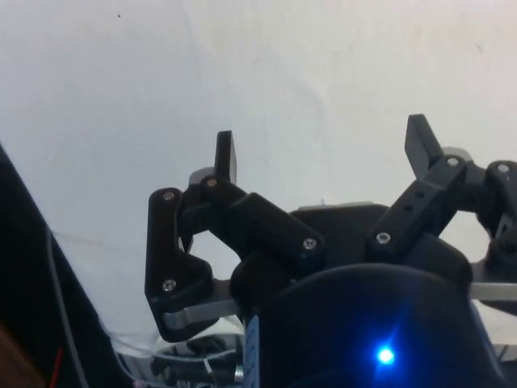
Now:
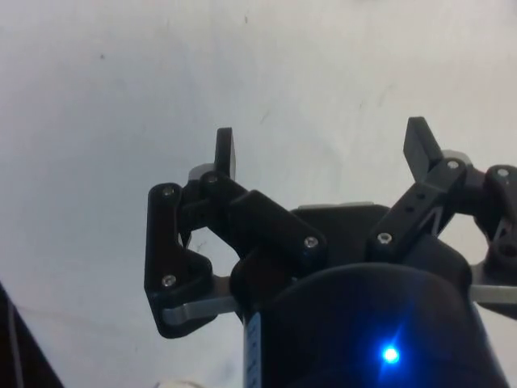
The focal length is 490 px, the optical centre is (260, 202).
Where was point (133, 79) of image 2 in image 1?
[144, 34]
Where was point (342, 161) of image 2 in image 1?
[322, 103]
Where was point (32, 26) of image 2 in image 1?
out of view
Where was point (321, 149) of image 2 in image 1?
[304, 93]
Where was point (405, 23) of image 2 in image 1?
out of view
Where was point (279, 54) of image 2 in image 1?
[263, 10]
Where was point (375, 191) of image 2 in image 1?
[352, 131]
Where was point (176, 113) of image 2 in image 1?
[180, 63]
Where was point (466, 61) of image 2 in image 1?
[421, 13]
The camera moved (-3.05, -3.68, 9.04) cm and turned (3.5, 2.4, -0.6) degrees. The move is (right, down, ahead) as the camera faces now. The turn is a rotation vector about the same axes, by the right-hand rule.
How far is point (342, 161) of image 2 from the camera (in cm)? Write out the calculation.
Same point in image 1: (322, 103)
Lens distortion: small
Without the rotation = (322, 103) rotated by (-3.5, -2.4, 0.6) degrees = (302, 135)
Parallax in x = 302 - 342 = -40 px
Pixels from centre = 302 - 260 = 42 px
Depth = (focal length * move right - pixels from centre * move ahead) / parallax = (490 * (-3.05) - 42 * 9.04) / (-40) = (-1494.5 - 379.68) / (-40) = -1874.18 / (-40) = 46.9 cm
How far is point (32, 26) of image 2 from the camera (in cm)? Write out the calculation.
Same point in image 1: out of view, so can't triangulate
Depth ≈ 36.0 cm
